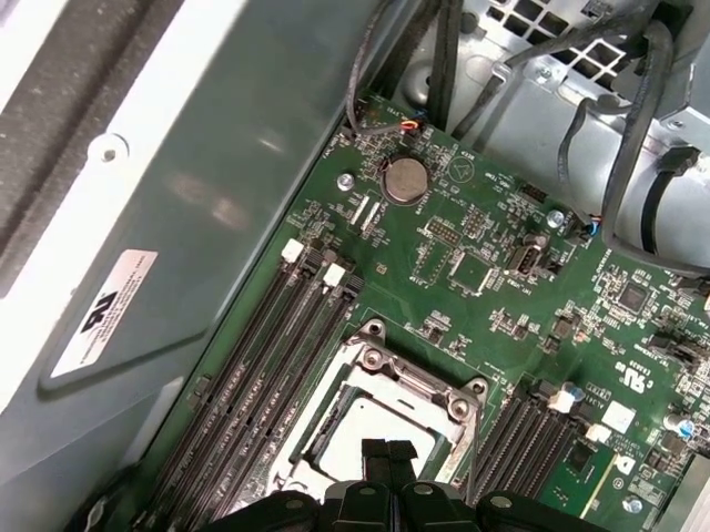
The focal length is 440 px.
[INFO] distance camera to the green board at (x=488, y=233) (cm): 20.7
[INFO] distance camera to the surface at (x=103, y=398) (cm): 12.0
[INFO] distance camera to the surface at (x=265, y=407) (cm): 20.2
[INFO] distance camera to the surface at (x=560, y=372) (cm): 20.7
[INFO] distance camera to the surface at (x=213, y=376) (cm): 20.3
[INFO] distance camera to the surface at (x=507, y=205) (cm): 20.7
